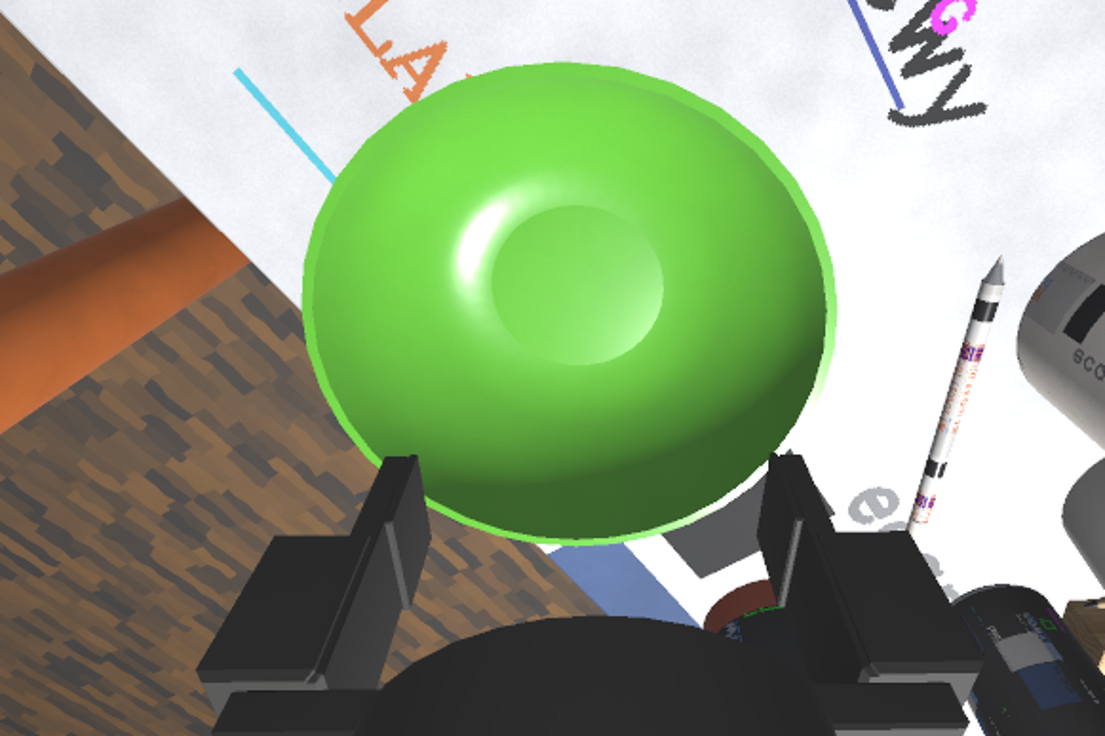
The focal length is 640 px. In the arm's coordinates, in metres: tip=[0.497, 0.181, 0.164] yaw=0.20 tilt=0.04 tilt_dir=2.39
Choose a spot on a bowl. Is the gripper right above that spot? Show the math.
Bowl: at (569, 303)
Spot straight below the gripper: (601, 285)
Offset right in the image ≈ -0.011 m
Offset up in the image ≈ -0.007 m
Image right, in the arm's axes = (cos(yaw), sin(yaw)) = (cos(0.20), sin(0.20)) = (0.980, 0.199)
Image up, in the arm's axes = (-sin(yaw), cos(yaw)) = (-0.199, 0.980)
Move = offset right × image right + offset up × image up = -0.011 × (0.980, 0.199) + (-0.007) × (-0.199, 0.980) = (-0.009, -0.009) m
Target = tip + move = (0.497, 0.181) + (-0.009, -0.009) = (0.488, 0.172) m
Length of the move = √((-0.009)² + (-0.009)²) = 0.013 m
Lined up (within 0.02 m)? 0.013 < 0.02, so yes
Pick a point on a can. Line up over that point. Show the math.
Can: at (1058, 710)
Spot straight below the gripper: (601, 285)
Offset right in the image ≈ 0.173 m
Offset up in the image ≈ -0.145 m
Image right, in the arm's axes = (cos(yaw), sin(yaw)) = (cos(0.20), sin(0.20)) = (0.980, 0.199)
Image up, in the arm's axes = (-sin(yaw), cos(yaw)) = (-0.199, 0.980)
Move = offset right × image right + offset up × image up = 0.173 × (0.980, 0.199) + (-0.145) × (-0.199, 0.980) = (0.198, -0.108) m
Target = tip + move = (0.497, 0.181) + (0.198, -0.108) = (0.695, 0.073) m
Length of the move = √(0.198² + (-0.108)²) = 0.226 m
Lined up to begin with (within 0.02 m)? 0.226 ≥ 0.02, so no
